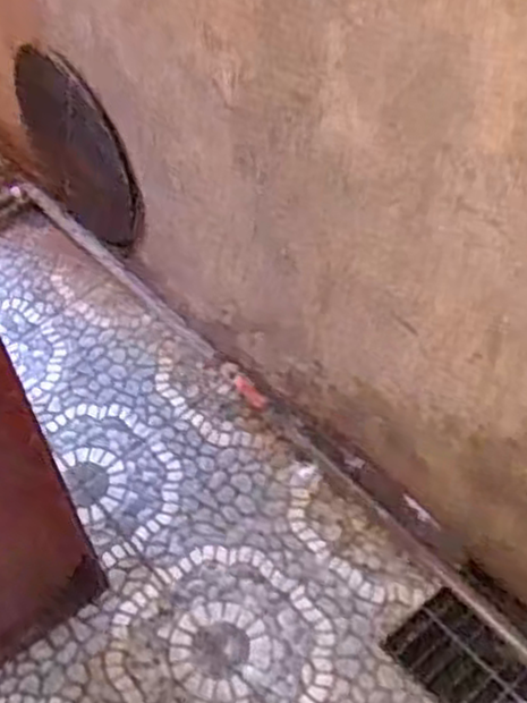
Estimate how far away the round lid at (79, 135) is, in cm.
191.3
